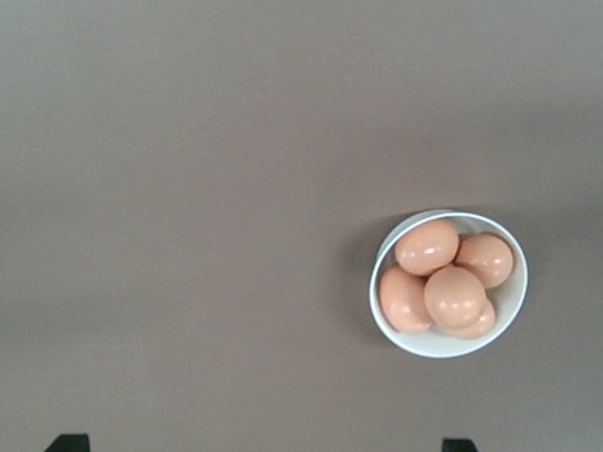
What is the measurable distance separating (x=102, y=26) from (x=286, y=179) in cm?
16.9

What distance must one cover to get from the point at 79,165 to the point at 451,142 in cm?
28.1

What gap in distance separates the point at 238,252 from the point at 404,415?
215mm

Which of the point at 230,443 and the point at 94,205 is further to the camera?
the point at 230,443

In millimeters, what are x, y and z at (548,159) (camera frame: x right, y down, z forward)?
(192, -52, 461)

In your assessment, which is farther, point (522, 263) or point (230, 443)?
point (230, 443)

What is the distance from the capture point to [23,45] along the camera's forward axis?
0.420 meters

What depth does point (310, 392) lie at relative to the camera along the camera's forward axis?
522 mm

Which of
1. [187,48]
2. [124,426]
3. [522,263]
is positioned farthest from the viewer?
[124,426]

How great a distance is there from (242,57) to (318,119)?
0.070 metres

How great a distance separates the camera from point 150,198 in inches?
18.11

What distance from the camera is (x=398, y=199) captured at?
46.8 centimetres

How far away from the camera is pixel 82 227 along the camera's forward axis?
1.527 ft

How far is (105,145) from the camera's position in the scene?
44.5 cm

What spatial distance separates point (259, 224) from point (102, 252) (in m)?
0.126

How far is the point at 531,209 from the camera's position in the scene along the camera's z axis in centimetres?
47.4

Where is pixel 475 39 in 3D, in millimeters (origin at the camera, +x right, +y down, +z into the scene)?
(126, -135, 430)

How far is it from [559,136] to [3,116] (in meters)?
0.415

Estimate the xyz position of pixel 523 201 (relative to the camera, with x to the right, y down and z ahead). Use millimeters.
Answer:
(177, -20, 471)

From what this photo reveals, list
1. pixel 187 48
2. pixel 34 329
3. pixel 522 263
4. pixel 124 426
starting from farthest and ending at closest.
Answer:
1. pixel 124 426
2. pixel 34 329
3. pixel 522 263
4. pixel 187 48

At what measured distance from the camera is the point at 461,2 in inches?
16.59

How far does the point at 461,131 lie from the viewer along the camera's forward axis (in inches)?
17.79

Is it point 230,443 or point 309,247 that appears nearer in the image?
point 309,247
